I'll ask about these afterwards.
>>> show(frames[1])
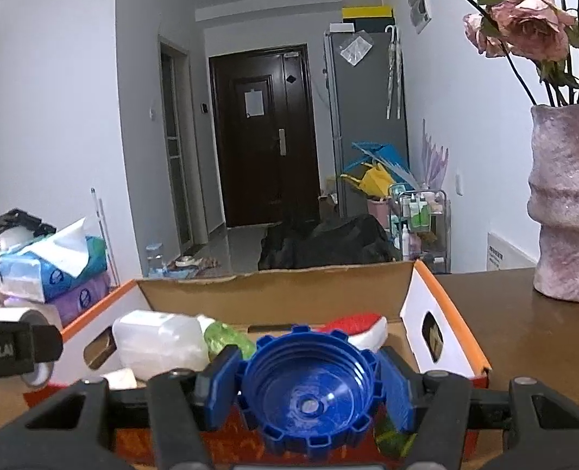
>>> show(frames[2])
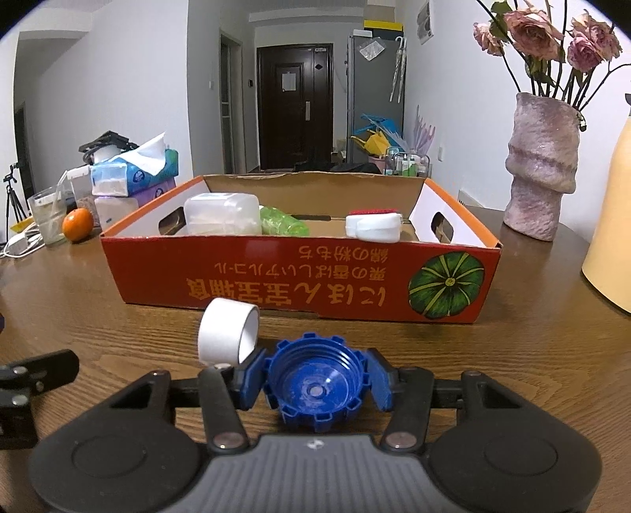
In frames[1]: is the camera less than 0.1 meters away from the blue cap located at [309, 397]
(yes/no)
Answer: no
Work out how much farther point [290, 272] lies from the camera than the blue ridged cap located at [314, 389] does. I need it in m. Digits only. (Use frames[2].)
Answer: 0.070
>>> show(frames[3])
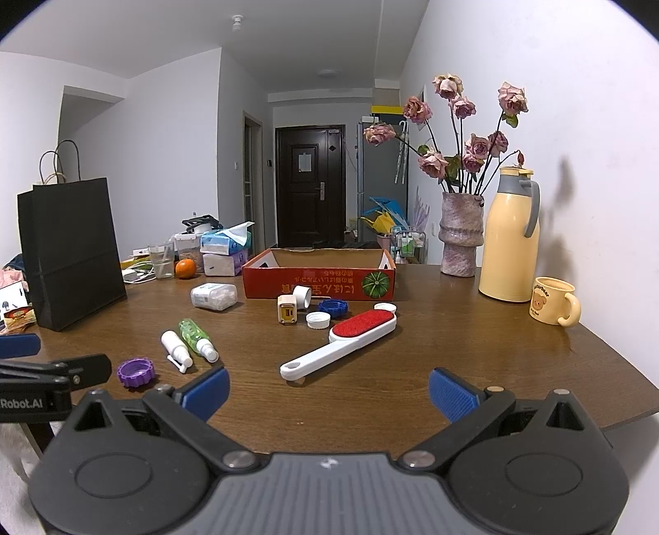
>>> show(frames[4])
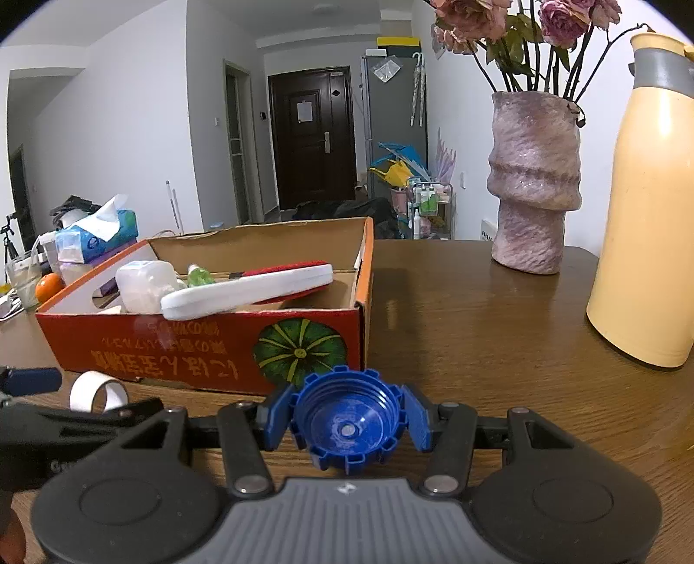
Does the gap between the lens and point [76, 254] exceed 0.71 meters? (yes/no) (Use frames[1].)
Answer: no
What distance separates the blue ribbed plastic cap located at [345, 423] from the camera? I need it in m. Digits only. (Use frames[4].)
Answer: 0.135
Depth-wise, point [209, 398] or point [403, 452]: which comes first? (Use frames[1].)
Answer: point [209, 398]
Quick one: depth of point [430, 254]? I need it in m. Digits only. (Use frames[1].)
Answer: 1.963
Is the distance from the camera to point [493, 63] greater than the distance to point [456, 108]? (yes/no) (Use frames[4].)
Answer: no
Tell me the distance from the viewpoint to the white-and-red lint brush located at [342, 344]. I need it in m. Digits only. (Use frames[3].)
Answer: 0.422
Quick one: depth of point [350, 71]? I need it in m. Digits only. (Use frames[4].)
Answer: 3.544
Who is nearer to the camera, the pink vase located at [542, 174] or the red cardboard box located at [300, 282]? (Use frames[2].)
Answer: red cardboard box
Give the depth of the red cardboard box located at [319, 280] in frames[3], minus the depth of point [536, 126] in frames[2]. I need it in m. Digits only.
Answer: 0.336
